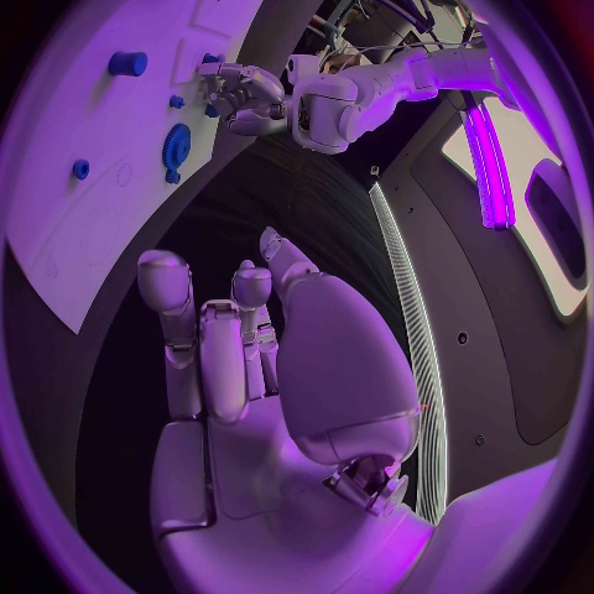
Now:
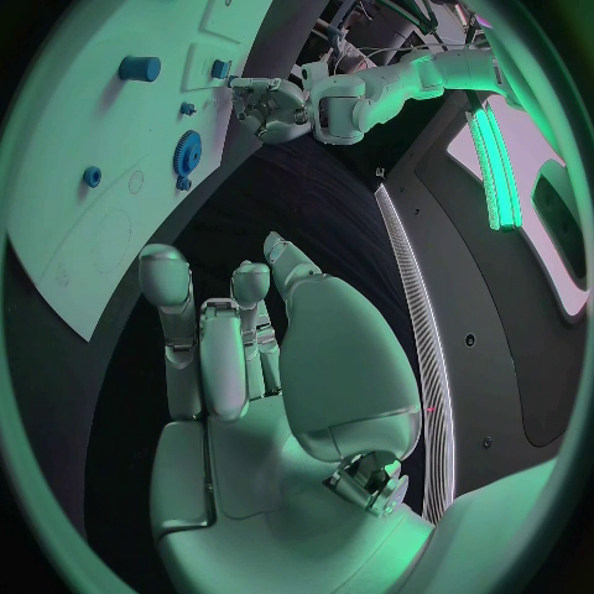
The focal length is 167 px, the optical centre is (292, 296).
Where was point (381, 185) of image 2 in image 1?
[376, 183]
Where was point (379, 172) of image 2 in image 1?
[374, 170]
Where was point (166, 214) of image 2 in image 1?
[155, 207]
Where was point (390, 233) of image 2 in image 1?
[384, 231]
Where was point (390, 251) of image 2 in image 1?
[383, 249]
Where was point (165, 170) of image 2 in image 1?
[153, 163]
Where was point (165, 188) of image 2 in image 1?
[153, 181]
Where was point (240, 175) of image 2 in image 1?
[234, 170]
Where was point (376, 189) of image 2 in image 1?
[371, 188]
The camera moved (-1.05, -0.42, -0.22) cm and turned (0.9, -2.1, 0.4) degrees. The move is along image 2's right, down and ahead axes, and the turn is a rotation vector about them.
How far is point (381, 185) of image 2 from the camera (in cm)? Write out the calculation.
Same point in image 1: (376, 183)
Lens distortion: too large to triangulate
Depth by eye ~ 261.0 cm
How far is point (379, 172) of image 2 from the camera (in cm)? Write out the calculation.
Same point in image 1: (374, 170)
Lens distortion: too large to triangulate
Depth by eye ~ 255.5 cm
